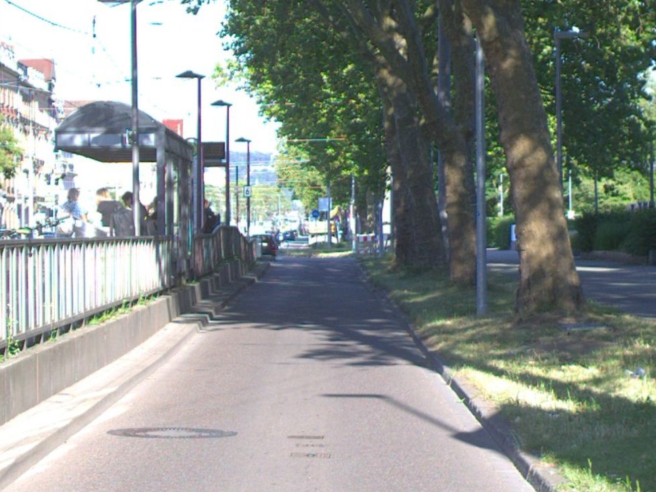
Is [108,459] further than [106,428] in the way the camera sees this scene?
No

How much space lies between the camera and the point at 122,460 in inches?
631

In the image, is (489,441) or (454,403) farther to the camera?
(454,403)

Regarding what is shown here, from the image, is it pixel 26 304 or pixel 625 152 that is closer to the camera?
pixel 26 304

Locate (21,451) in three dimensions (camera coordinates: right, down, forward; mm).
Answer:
(-2015, 1344, 15200)

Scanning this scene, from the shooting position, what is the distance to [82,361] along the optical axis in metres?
21.5

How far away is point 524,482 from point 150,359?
458 inches

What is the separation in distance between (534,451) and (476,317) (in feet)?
61.2

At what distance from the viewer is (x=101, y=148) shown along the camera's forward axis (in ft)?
131

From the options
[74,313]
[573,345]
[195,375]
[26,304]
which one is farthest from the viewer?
[573,345]

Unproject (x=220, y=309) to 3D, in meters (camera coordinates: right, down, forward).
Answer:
(-1.84, 1.08, 39.79)

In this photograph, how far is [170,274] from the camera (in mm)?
34275

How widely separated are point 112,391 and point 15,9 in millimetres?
3758

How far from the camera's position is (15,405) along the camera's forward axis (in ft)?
56.3

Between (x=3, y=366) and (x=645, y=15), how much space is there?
39485 mm

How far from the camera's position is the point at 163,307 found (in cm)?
3073

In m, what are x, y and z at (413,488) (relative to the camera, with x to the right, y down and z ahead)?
(0.54, 1.52, 14.60)

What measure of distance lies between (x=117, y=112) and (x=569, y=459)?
26822mm

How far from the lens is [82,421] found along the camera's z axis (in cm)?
1781

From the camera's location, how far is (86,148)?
131 ft

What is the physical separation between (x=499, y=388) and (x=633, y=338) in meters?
6.47

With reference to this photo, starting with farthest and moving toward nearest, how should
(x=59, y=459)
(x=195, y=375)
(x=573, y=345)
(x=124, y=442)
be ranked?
(x=573, y=345)
(x=195, y=375)
(x=124, y=442)
(x=59, y=459)

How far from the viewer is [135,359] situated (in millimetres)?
26160
